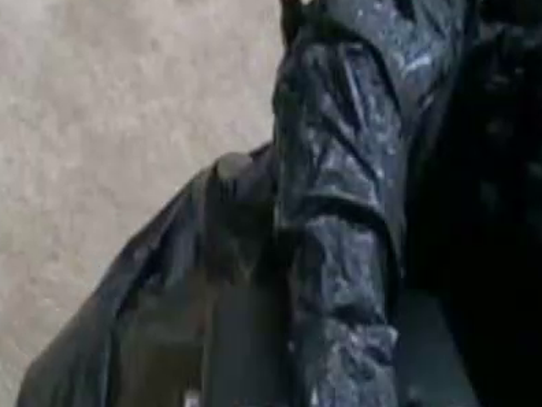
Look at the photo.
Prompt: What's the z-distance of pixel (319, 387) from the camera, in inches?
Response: approximately 3.7 in

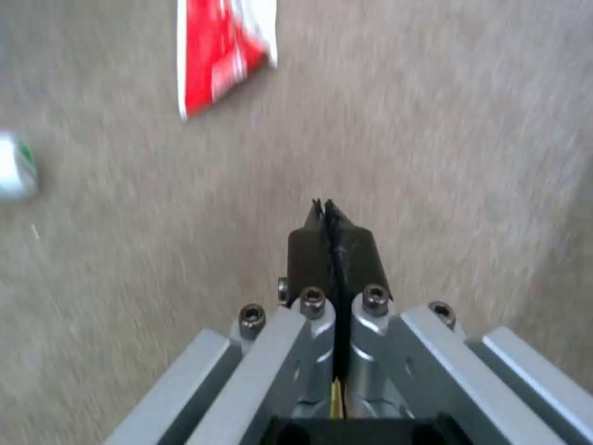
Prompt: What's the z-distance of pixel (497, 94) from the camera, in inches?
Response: approximately 13.0 in

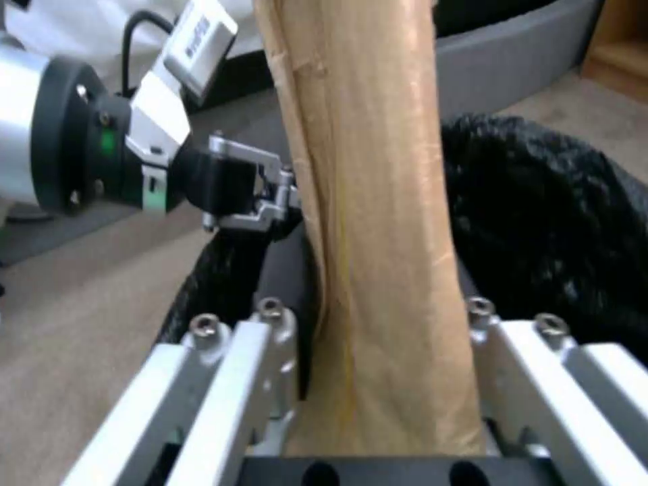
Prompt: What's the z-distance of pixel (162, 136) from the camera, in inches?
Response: approximately 7.4 in

